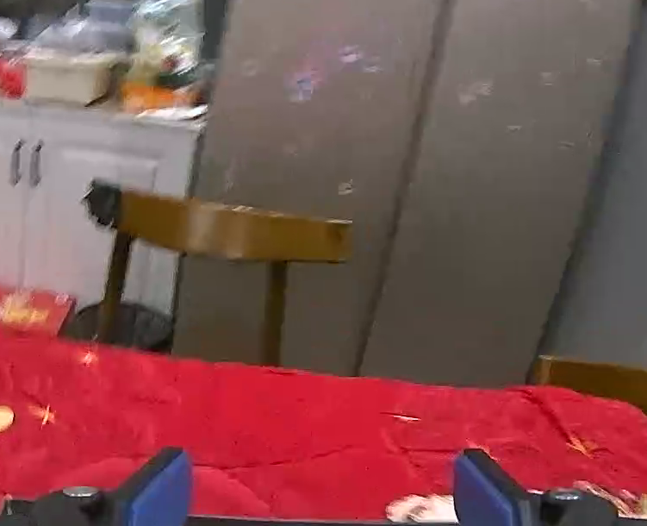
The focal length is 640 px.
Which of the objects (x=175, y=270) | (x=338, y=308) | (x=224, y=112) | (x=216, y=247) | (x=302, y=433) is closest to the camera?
(x=302, y=433)

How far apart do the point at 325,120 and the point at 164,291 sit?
72.0 cm

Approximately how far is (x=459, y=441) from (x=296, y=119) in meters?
0.940

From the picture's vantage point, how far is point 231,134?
1.324 metres

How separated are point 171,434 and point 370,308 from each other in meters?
1.068

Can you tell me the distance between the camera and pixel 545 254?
5.025 ft

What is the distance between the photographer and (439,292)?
1.516 m

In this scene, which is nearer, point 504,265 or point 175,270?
point 504,265

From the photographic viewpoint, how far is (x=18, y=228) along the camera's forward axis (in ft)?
5.447

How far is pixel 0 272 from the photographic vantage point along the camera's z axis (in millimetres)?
1695

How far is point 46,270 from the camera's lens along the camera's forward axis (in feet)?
5.649

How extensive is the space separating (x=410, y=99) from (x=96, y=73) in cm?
89.0

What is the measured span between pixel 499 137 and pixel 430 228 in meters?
0.264

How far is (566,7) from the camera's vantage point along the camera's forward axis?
1.328 meters

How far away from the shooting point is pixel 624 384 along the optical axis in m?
0.779

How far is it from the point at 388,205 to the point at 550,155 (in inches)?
16.17

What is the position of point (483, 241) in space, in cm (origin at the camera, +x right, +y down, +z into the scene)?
(37.7, -5.3, 149.2)

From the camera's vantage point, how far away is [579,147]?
4.769 feet

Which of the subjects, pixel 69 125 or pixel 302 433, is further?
pixel 69 125

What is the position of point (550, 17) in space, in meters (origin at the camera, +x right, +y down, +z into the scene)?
(0.510, -0.564, 1.331)

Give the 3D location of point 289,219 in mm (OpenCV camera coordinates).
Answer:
(-56, -73, 1075)

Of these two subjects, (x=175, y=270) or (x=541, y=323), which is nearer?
(x=541, y=323)

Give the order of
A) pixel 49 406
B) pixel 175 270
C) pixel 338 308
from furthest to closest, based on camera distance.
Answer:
pixel 175 270
pixel 338 308
pixel 49 406
